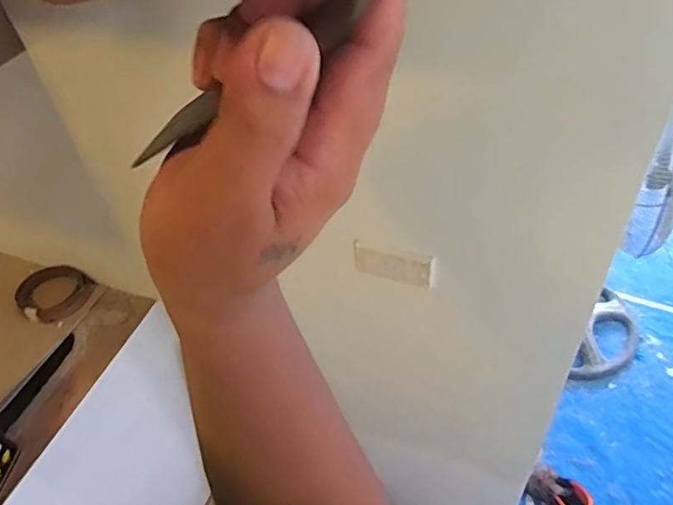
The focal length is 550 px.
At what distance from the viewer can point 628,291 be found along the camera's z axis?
2.18m

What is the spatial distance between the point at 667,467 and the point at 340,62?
6.117 ft

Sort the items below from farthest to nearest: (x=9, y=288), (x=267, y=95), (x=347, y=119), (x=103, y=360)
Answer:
(x=9, y=288) → (x=103, y=360) → (x=347, y=119) → (x=267, y=95)

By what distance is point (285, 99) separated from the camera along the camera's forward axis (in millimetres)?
153

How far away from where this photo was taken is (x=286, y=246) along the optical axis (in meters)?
0.18

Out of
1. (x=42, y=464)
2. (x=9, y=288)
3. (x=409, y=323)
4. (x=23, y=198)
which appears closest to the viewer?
(x=409, y=323)

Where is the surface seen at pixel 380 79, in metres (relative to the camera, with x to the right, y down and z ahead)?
(0.014, -0.055, 0.174)

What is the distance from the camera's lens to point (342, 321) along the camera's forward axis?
0.93 metres

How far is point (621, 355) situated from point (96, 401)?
5.491ft

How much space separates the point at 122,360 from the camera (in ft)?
3.70

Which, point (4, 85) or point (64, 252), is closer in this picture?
point (4, 85)

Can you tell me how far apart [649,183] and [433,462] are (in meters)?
0.95

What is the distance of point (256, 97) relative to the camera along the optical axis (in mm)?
151

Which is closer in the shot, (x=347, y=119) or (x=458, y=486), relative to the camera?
(x=347, y=119)

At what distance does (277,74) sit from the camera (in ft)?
0.49

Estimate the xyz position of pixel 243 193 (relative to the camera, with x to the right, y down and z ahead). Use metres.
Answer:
(-0.028, -0.017, 0.162)

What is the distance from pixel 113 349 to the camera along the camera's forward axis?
115.9 cm

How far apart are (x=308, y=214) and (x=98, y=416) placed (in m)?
1.04

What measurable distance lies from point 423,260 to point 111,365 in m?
0.71

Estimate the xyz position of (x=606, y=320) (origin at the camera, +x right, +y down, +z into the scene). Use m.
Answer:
(0.979, 0.247, 2.009)

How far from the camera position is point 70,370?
3.720 feet

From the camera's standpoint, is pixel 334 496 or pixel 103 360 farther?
pixel 103 360
